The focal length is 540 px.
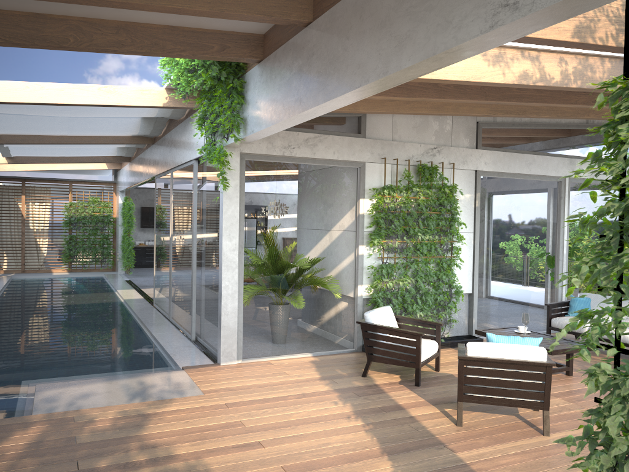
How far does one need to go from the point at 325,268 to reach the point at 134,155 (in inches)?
359

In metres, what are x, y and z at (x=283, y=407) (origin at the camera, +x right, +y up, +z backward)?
(-0.30, -1.66, -5.26)

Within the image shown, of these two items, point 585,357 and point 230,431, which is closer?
point 585,357

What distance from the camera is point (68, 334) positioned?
8802mm

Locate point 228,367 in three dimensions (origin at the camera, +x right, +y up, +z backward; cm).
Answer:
(-105, -161, -666)

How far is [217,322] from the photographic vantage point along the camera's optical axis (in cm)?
729

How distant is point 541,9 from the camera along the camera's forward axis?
2299mm

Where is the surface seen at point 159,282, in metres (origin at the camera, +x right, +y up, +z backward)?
(-3.11, -0.93, -10.92)

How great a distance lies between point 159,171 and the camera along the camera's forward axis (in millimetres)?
10914

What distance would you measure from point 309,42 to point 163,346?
16.8 feet

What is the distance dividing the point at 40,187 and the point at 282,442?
1650 centimetres

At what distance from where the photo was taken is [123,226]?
55.9 ft

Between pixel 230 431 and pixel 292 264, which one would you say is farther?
pixel 292 264

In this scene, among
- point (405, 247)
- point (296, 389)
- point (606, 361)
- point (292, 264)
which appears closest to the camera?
point (606, 361)

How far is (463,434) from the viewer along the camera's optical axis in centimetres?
468

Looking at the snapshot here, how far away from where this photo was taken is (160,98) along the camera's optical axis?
25.0ft

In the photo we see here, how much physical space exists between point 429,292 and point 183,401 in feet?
13.0

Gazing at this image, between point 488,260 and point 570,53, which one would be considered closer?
point 570,53

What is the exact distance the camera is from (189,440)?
14.6 ft

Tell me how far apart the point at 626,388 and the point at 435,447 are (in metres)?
2.71

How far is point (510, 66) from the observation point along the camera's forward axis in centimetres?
570

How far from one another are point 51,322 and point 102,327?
112 cm

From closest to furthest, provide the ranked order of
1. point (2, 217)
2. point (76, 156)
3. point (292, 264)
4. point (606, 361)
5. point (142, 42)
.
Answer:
point (606, 361) < point (142, 42) < point (292, 264) < point (76, 156) < point (2, 217)
